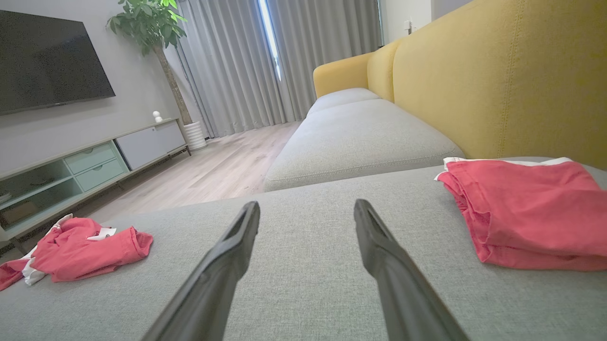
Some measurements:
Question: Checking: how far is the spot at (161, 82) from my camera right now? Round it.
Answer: About 3.16 meters from the camera.

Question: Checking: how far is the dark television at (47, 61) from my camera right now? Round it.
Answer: About 1.81 meters from the camera.

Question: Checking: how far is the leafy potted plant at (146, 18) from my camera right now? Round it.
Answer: About 2.58 meters from the camera.

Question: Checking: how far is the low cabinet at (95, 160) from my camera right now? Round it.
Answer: About 1.88 meters from the camera.

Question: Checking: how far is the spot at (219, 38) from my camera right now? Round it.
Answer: About 3.38 meters from the camera.

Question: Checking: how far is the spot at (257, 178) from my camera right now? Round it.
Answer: About 1.69 meters from the camera.

